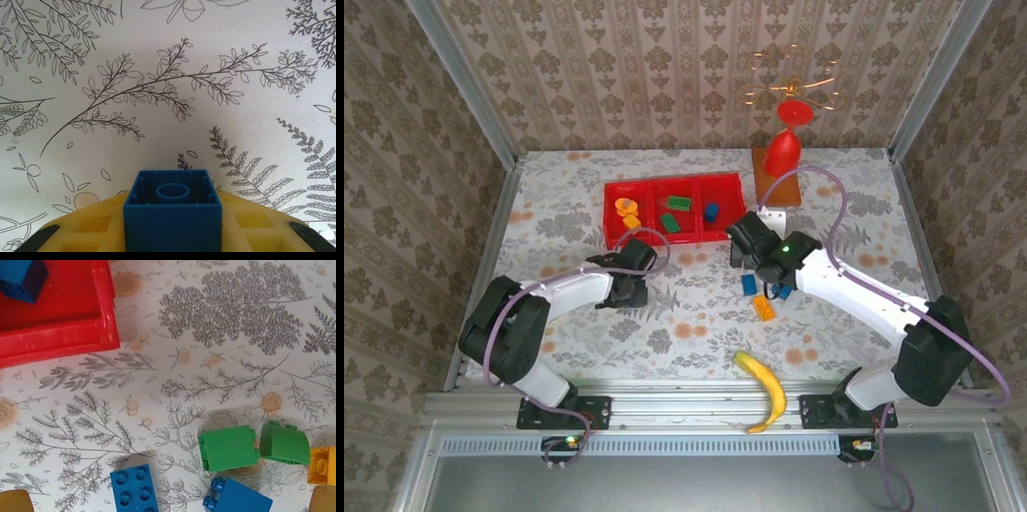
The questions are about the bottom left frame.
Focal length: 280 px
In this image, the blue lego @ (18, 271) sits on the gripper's left.
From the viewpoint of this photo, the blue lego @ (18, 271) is 24.7 cm away.
